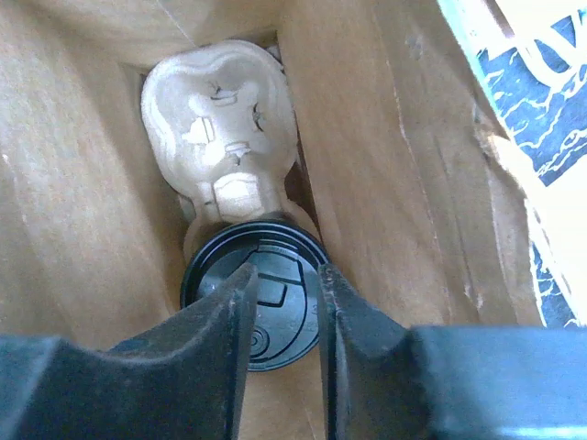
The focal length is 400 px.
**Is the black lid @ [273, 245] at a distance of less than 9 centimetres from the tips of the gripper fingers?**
Yep.

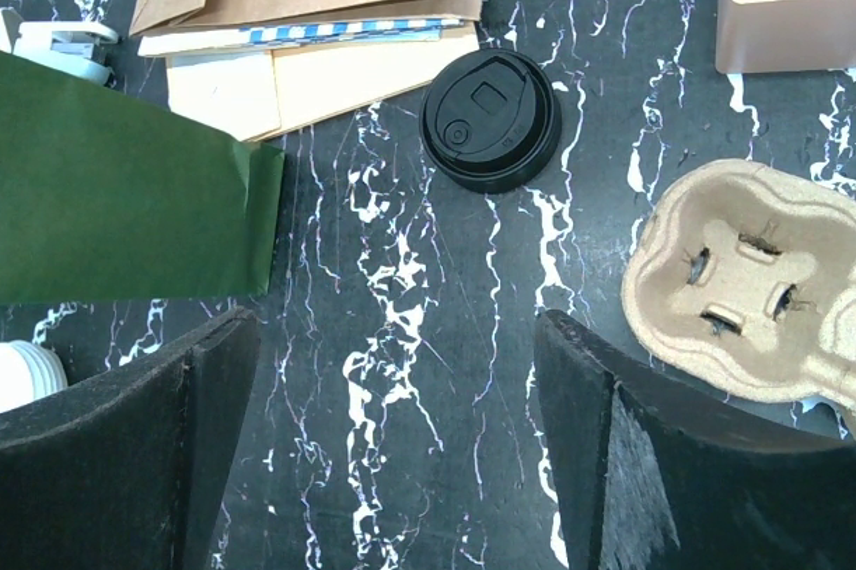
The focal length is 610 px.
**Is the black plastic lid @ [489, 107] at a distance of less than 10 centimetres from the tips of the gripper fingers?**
Nope.

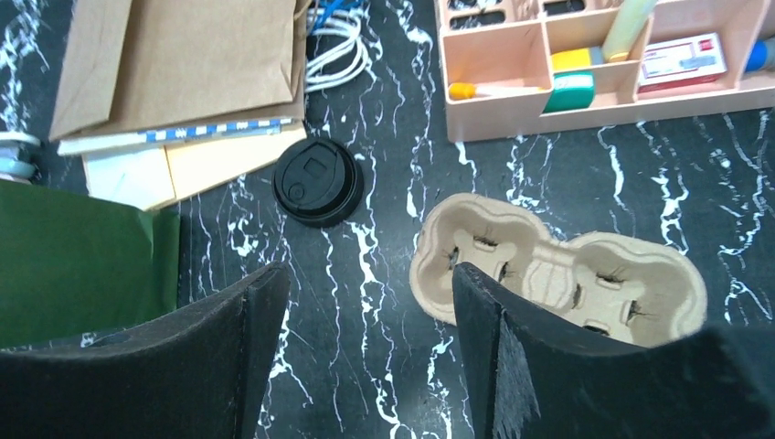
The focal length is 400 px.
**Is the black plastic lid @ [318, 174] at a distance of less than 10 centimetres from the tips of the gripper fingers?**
Nope.

